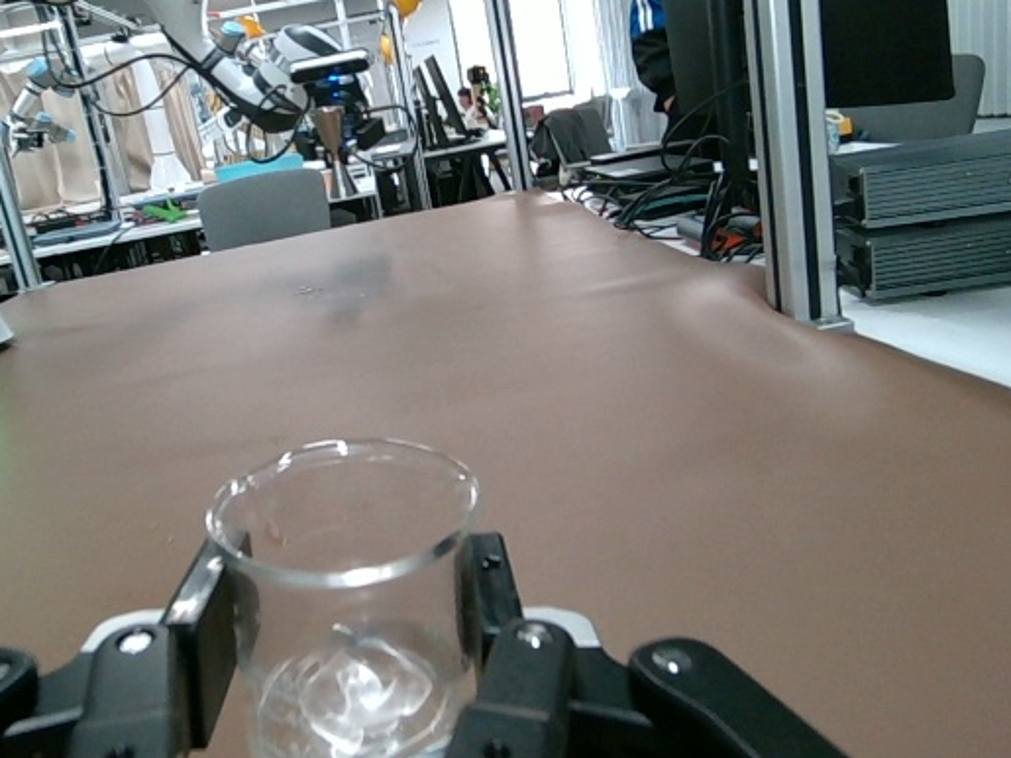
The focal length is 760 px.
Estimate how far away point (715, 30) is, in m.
1.100
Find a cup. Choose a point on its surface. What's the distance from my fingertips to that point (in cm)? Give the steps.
Where the fingertips would meet: at (357, 566), depth ≈ 16.4 cm
Cup: at (344, 537), depth ≈ 16.6 cm
Forward = object depth - fingertip depth = 16.6 - 16.4 = 0.2 cm
Right of the fingertips ≈ -0.3 cm
Down from the fingertips ≈ -0.6 cm
Straight-line distance = sqrt(forward^2 + right^2 + down^2) = sqrt(0.2^2 + (-0.3)^2 + (-0.6)^2) = 0.7 cm
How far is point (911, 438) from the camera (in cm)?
42.6
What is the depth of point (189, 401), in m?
0.740
